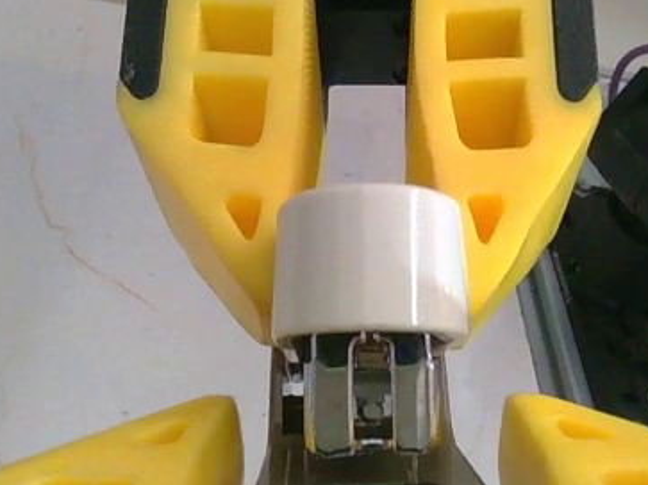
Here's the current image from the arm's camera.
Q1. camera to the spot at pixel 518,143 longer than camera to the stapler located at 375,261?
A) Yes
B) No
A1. A) Yes

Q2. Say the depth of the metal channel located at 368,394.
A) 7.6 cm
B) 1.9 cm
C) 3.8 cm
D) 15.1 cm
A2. A) 7.6 cm

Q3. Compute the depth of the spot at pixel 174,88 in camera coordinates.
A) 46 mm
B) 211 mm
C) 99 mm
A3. C) 99 mm

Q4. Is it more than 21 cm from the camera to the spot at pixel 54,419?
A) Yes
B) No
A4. A) Yes

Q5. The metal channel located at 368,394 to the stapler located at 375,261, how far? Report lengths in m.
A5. 0.014 m

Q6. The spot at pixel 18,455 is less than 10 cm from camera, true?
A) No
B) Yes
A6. A) No

